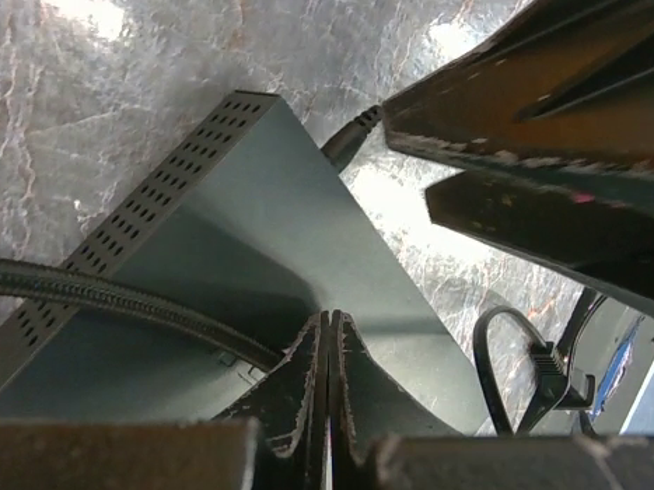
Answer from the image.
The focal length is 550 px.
Judge whether the spot at (217, 191) lies more than 170 millimeters away from the camera. Return JSON.
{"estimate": false}
Depth check: is the spot at (357, 21) in front of the spot at (546, 31) from the camera's point of view? Return JSON.
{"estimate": false}
Is the camera closer to the spot at (279, 301) than to the spot at (628, 178)? Return JSON.
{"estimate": false}
I need to know which is nearer the camera, the spot at (387, 345) or the spot at (577, 287). Return JSON.
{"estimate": "spot at (387, 345)"}
